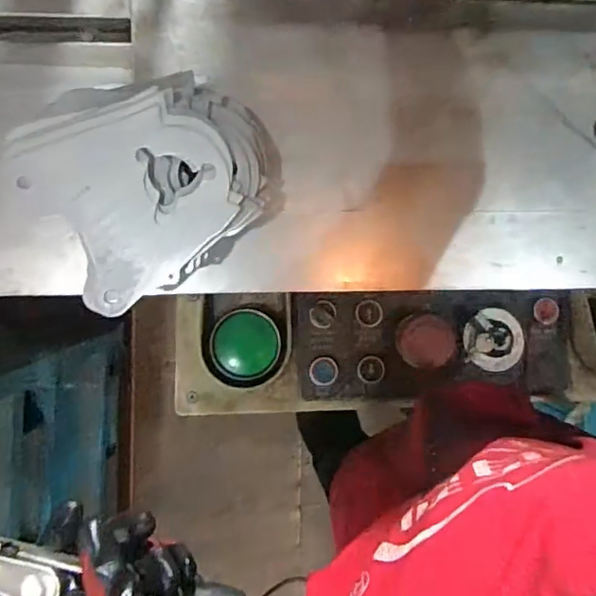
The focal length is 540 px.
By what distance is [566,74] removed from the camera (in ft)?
1.65

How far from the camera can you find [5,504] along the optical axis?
0.78m

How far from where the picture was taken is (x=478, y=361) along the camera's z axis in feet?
1.90

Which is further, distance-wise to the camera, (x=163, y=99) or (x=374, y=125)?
(x=374, y=125)

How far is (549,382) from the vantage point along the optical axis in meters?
0.58

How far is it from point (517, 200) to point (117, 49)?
39.2cm

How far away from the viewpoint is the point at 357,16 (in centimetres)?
47.3

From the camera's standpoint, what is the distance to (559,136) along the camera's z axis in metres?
0.51

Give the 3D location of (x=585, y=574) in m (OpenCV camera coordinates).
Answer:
(0.112, 0.107, 0.212)

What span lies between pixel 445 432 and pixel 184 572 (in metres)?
0.30

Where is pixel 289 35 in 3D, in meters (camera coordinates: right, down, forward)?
(-0.007, -0.235, 0.476)

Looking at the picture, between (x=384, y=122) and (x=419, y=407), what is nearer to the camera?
(x=384, y=122)

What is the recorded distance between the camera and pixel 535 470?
0.29m

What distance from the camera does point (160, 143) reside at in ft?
1.27

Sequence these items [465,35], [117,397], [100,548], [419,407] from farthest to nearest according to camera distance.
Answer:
1. [117,397]
2. [419,407]
3. [465,35]
4. [100,548]

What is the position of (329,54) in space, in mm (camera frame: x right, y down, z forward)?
(29, -221, 481)

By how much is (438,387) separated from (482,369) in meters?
0.06

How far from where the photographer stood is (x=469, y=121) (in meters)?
0.50

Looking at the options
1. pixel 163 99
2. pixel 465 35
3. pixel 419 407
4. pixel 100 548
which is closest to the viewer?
pixel 100 548

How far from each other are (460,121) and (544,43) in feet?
0.37

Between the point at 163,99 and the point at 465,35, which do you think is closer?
the point at 163,99

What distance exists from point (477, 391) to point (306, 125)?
1.034 feet

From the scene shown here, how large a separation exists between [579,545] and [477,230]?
1.098 ft
